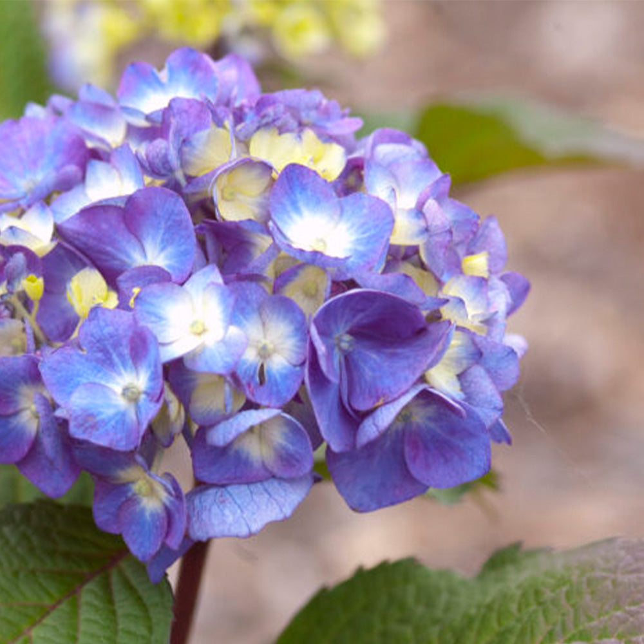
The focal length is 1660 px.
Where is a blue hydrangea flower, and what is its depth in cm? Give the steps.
Location: (363, 357)
Opposite edges: (318, 422), (408, 303)
Size in pixels = √((408 - 318)² + (422 - 303)²) = 149 px
True size ≈ 3.7 cm
Depth = focal length × true size / size in pixels = 1660 × 3.7 / 149 = 41.2 cm
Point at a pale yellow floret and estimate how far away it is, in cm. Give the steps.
Location: (299, 152)
Opposite edges: (251, 140), (345, 162)
Size in pixels = √((345 - 251)² + (162 - 140)²) = 97 px
True size ≈ 2.6 cm
Depth = focal length × true size / size in pixels = 1660 × 2.6 / 97 = 44.5 cm
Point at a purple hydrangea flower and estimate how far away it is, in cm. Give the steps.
Location: (107, 379)
Opposite edges: (104, 308), (109, 446)
Size in pixels = √((109 - 104)² + (446 - 308)²) = 138 px
True size ≈ 3.4 cm
Depth = focal length × true size / size in pixels = 1660 × 3.4 / 138 = 40.9 cm
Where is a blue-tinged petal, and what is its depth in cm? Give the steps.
Location: (243, 506)
Opposite edges: (189, 520), (310, 488)
Size in pixels = √((310 - 189)² + (520 - 488)²) = 125 px
True size ≈ 3.1 cm
Depth = focal length × true size / size in pixels = 1660 × 3.1 / 125 = 41.2 cm
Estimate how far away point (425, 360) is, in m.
0.41
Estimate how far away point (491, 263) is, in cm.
47.3
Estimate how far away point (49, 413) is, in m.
0.41
